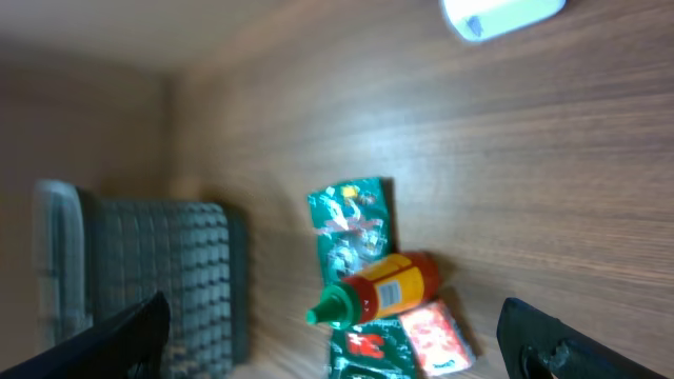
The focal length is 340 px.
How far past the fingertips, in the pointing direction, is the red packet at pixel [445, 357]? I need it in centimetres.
roughly 18.6 cm
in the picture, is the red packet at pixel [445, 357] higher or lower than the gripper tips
lower
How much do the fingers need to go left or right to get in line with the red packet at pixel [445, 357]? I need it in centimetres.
12.0 cm right
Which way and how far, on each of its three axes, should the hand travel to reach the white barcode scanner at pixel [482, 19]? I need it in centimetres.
13.6 cm right; 8.3 cm up; 28.1 cm forward
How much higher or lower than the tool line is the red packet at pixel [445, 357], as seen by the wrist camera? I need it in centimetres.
24.6 cm down
